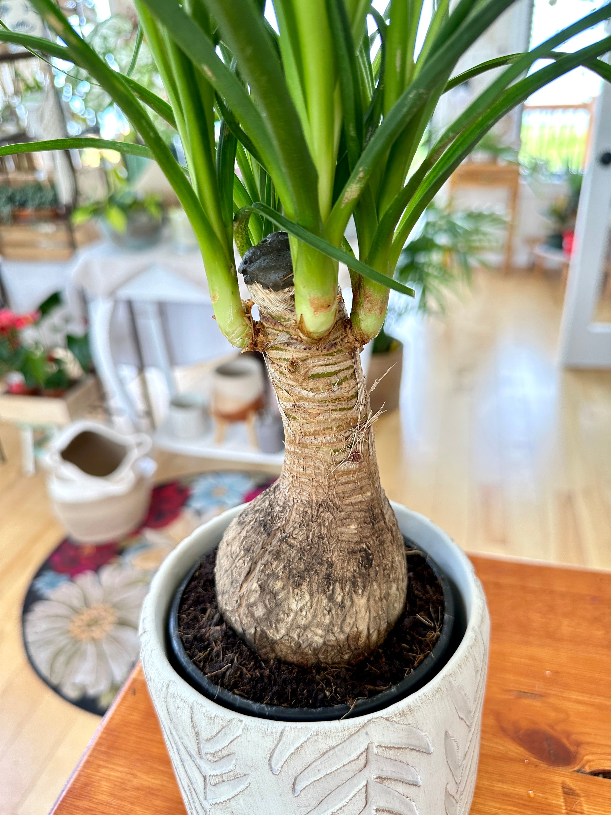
Operator: which is nearer, the swollen bulbous caudex or the point at 588,600
Robot: the swollen bulbous caudex
Operator: what's the real distance the swollen bulbous caudex at pixel 317,500 to the black plastic nursery pot at pixel 328,712
[mm]
Robot: roughly 107mm
Operator: Could you estimate how far the black plastic nursery pot at pixel 328,712 is from the camera? [mm]
Robot: roughly 390mm
Operator: Where along the depth axis is the point at 362,590, counting from the camera? [mm]
Robot: roughly 417mm
Operator: Guess how far the point at 576,662 is from the lens. [mm]
Robot: roughly 510mm
Operator: Checking: how far is the point at 306,666 from my camera right now? [mm]
Robot: roughly 422mm
